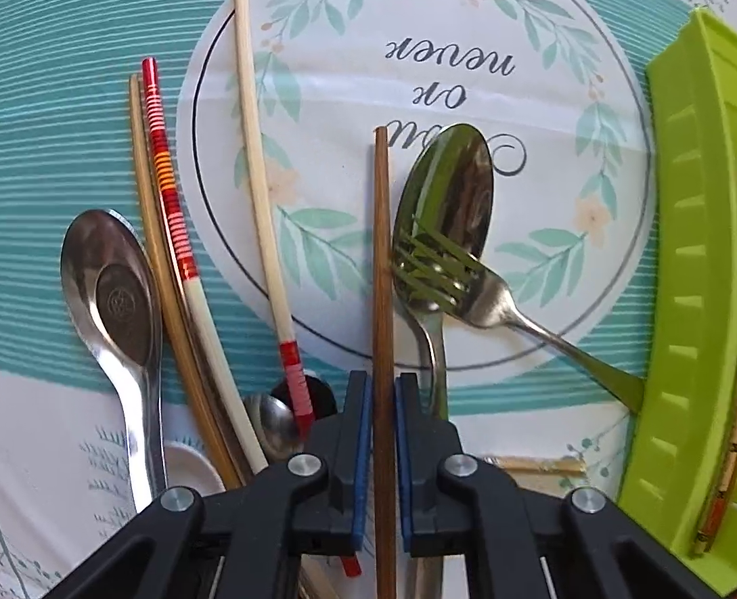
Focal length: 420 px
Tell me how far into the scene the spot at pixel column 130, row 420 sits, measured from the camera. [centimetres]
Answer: I'd say 12.6 cm.
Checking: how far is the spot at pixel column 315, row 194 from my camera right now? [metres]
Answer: The depth is 0.139 m.
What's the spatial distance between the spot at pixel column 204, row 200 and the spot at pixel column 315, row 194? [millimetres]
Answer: They're about 39 mm apart.
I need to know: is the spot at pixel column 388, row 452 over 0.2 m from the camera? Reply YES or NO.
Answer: NO.
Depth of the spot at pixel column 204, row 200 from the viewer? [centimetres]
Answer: I'd estimate 13.5 cm.
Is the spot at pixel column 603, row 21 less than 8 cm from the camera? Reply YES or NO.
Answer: NO.
